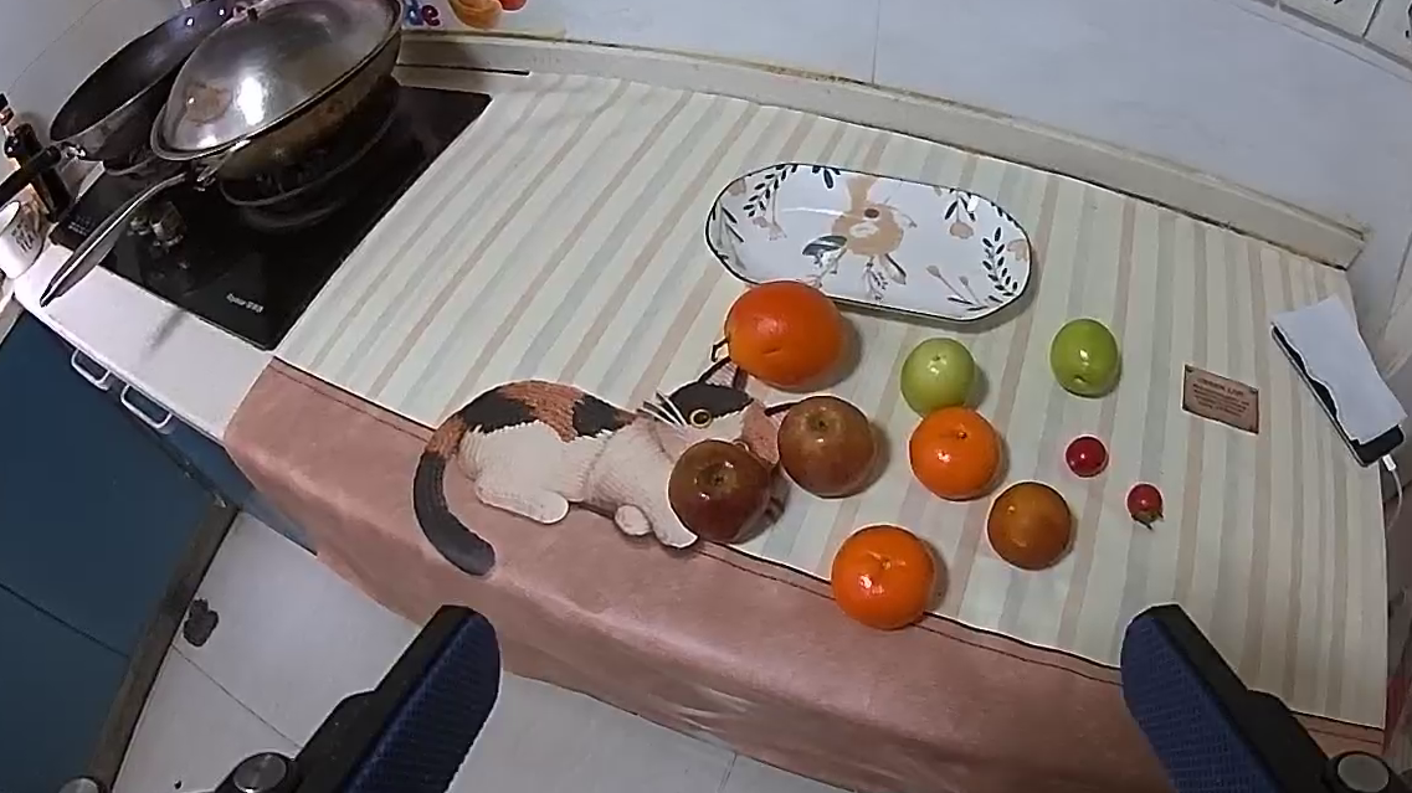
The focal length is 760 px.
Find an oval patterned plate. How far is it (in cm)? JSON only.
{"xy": [914, 248], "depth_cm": 64.9}
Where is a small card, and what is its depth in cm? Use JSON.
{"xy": [1225, 400], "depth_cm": 57.1}
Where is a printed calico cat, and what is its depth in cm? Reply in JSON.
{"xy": [542, 449], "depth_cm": 53.9}
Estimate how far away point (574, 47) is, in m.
0.793
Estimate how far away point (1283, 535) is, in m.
0.500
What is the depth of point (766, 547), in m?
0.498
